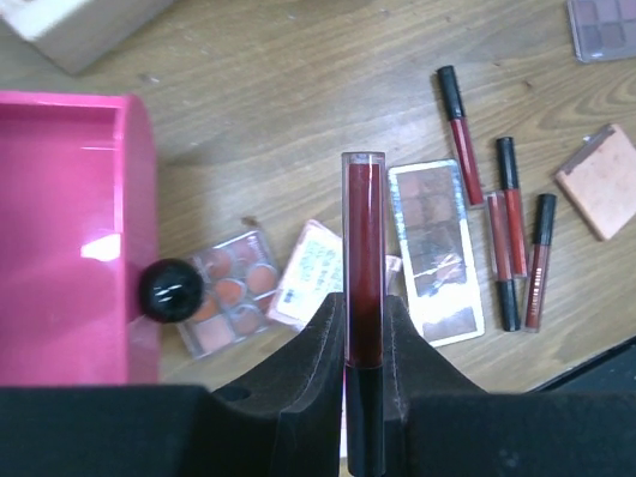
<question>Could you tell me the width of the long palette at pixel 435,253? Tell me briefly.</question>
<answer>About 0.051 m, judging by the image.</answer>
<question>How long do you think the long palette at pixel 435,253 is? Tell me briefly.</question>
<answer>0.129 m end to end.</answer>
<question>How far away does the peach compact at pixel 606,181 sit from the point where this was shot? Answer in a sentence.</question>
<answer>I'd say 0.359 m.</answer>
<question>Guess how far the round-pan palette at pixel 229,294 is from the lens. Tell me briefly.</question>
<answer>About 0.304 m.</answer>
